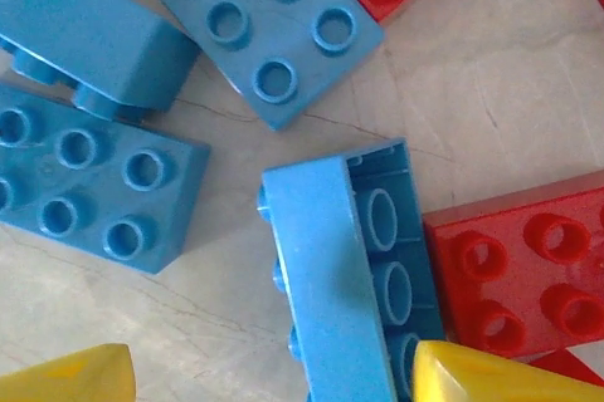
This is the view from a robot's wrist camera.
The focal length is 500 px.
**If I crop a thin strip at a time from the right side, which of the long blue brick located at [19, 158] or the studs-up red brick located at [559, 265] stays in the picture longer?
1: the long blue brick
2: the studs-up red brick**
1

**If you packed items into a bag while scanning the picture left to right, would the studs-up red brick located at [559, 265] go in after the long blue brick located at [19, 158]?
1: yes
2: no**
1

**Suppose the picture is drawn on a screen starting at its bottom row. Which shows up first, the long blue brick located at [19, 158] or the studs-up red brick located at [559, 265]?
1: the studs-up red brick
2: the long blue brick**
1

